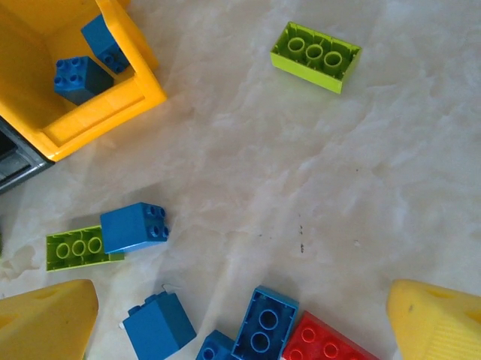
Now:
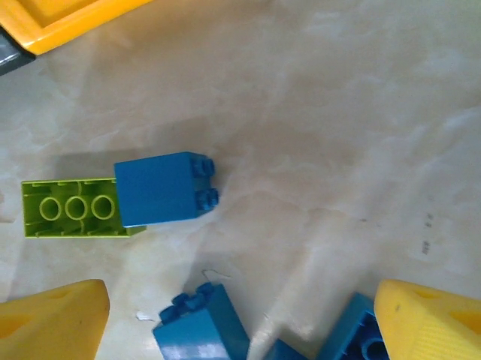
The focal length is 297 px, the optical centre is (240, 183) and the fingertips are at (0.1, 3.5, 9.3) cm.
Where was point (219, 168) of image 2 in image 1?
[169, 213]
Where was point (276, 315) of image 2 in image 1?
[211, 311]
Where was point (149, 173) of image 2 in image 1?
[119, 217]
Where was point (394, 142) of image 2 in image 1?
[272, 182]
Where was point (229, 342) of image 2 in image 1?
[175, 330]
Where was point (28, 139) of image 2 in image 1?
[52, 211]
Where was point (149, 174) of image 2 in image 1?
[119, 217]
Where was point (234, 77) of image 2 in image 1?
[175, 157]
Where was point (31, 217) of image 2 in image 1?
[51, 257]
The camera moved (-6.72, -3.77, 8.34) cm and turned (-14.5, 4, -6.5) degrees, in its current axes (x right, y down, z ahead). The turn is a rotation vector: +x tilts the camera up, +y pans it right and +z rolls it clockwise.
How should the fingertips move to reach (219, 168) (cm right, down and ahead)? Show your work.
In image 1: (169, 213)
Lens distortion: small
Corrected for the turn = (169, 213) rotated by (14.5, -4, 6.5) degrees = (147, 128)
Disparity in x = 147 − 219 = -72 px
Pixels from centre = 147 − 240 = -93 px
Depth = (focal length × move right − pixels from centre × move ahead) / disparity = (297 × (-6.72) − (-93) × 8.34) / (-72) = (-1995.84 − (-775.62)) / (-72) = -1220.22 / (-72) = 16.9 cm
Right of the camera = (x − centre x) × depth / focal length = (219 − 240) × 16.9 / 297 = -1.2 cm
Down from the camera = (y − centre y) × depth / focal length = (168 − 183) × 16.9 / 297 = -0.9 cm
Offset = (right, down, depth) − fingertips = (-1.2, -0.9, 16.9) − (0.1, 3.5, 9.3) = (-1.3, -4.4, 7.6) cm
Would closing now pinch that exact spot? no
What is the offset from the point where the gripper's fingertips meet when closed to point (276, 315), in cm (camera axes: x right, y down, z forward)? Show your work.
In image 1: (211, 311)
Lens distortion: small
Corrected for the turn = (211, 311) rotated by (14.5, -4, 6.5) degrees = (183, 225)
Disparity in x = 183 − 276 = -93 px
Pixels from centre = 183 − 240 = -57 px
Depth = (focal length × move right − pixels from centre × move ahead) / disparity = (297 × (-6.72) − (-57) × 8.34) / (-93) = (-1995.84 − (-475.38)) / (-93) = -1520.46 / (-93) = 16.3 cm
Right of the camera = (x − centre x) × depth / focal length = (276 − 240) × 16.3 / 297 = 2.0 cm
Down from the camera = (y − centre y) × depth / focal length = (315 − 183) × 16.3 / 297 = 7.2 cm
Offset = (right, down, depth) − fingertips = (2.0, 7.2, 16.3) − (0.1, 3.5, 9.3) = (1.9, 3.7, 7.0) cm
Would closing now pinch that exact spot? no
